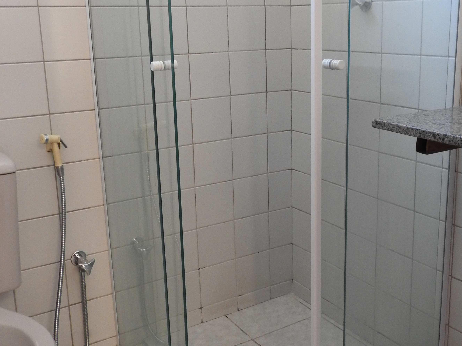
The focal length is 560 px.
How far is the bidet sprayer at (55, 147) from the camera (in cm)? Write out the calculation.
Endpoints: (42, 134), (61, 165)
Real size ≈ 11.2 cm
Apparent size = sqrt((61 - 42)^2 + (165 - 134)^2) = 36 px
Distance from the camera = focal length * real size / apparent size = 560 * 11.2 / 36 = 174.2 cm
